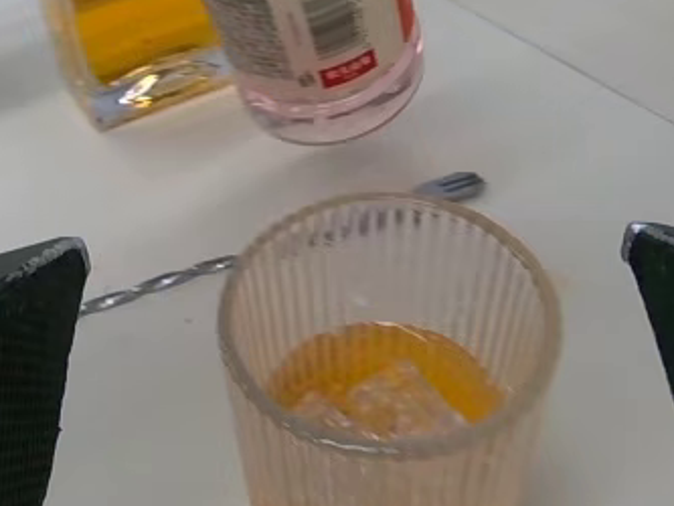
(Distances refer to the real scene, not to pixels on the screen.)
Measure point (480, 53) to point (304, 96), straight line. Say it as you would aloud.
One hundred seventy-eight millimetres
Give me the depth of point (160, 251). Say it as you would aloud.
Three hundred two millimetres
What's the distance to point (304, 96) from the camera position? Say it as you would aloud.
Two hundred forty-two millimetres
